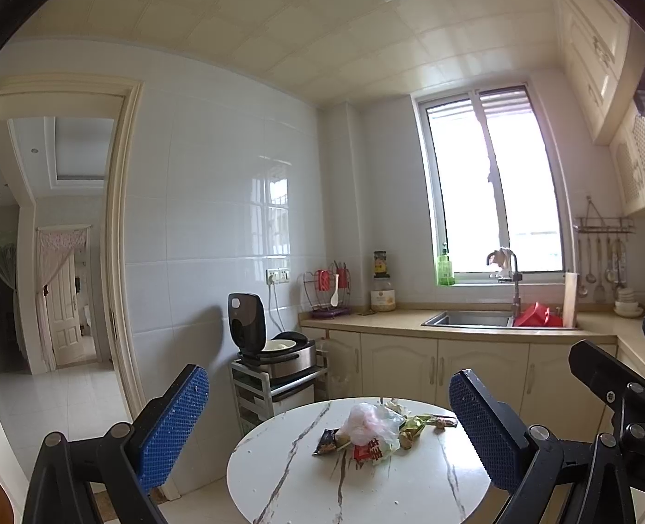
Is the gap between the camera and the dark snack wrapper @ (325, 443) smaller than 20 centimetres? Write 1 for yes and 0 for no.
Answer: 0
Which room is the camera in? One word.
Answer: Kitchen
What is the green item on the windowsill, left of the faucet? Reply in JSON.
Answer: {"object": "green bottle"}
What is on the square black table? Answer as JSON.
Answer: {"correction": "the table is round and white with dark veins, not square and black", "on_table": "a clear plastic bag and some snack wrappers or packets"}
